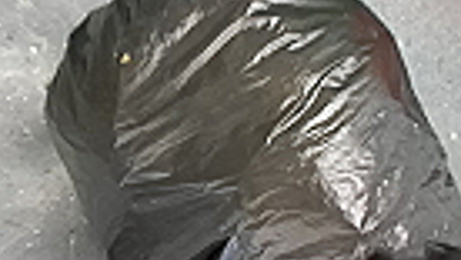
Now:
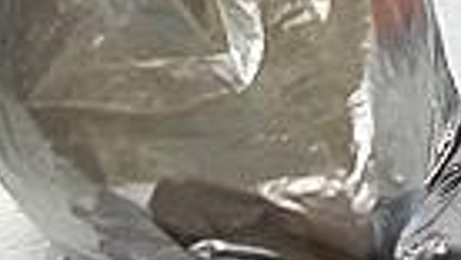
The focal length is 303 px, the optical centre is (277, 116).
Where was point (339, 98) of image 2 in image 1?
out of view
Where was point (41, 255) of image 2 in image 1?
out of view
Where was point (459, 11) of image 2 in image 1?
hidden
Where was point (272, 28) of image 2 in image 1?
out of view
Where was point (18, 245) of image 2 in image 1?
out of view
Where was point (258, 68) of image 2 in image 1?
out of view
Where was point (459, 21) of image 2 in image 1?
hidden
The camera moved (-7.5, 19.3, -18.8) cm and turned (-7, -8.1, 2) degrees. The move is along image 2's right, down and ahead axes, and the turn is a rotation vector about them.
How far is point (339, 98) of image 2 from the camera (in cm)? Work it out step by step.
In image 1: out of view, so can't triangulate
Estimated depth ≈ 11.9 cm
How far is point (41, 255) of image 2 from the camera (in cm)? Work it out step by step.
In image 1: out of view, so can't triangulate
Estimated depth ≈ 42.2 cm
